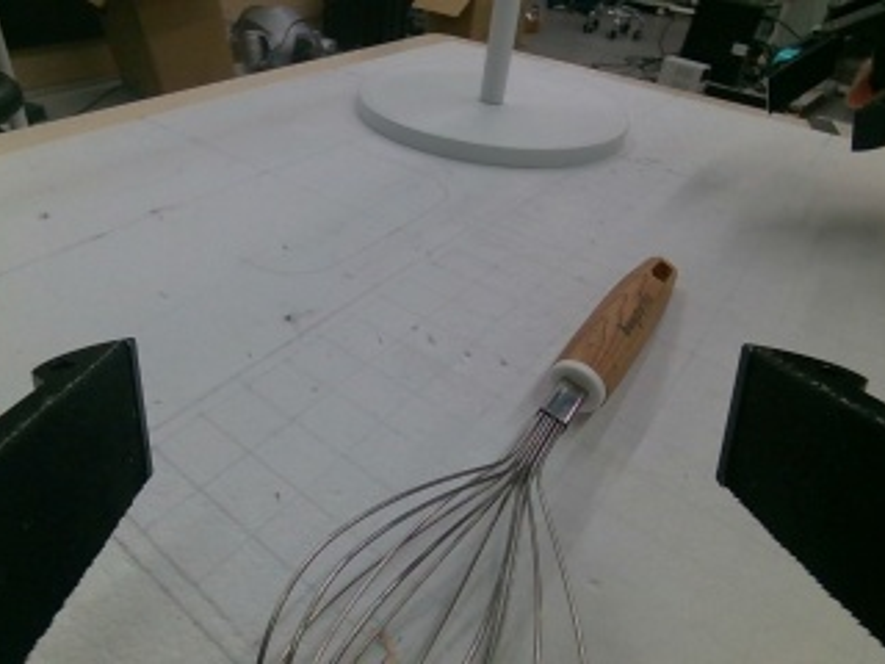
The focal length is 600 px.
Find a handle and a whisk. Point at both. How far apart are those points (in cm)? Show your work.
Handle: at (595, 361), depth: about 20.4 cm
Whisk: at (407, 585), depth: about 16.2 cm
Gap in the image plane: about 8.9 cm
Depth gap = 20.4 - 16.2 = 4.2 cm
Distance = sqrt(gap in the image plane^2 + depth gap^2) = sqrt(8.9^2 + 4.2^2) = 9.8 cm
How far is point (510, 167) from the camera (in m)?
0.395
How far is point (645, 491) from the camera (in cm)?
19.2
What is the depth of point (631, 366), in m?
0.241
